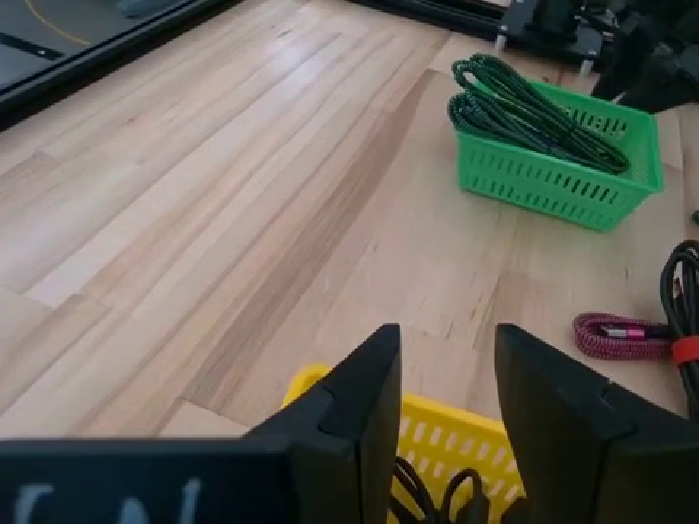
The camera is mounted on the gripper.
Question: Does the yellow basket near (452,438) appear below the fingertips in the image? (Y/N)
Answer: Y.

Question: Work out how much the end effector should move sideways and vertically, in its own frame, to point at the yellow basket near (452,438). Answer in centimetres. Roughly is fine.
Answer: It's 1cm right and 8cm down.

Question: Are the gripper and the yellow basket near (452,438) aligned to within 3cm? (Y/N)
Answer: N

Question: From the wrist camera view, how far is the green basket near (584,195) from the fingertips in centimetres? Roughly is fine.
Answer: About 27cm from the green basket near (584,195).

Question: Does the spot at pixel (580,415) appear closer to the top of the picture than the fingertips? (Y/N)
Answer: N.

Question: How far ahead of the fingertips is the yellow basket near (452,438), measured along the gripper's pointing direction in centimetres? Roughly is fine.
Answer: Roughly 6cm ahead of the tips.

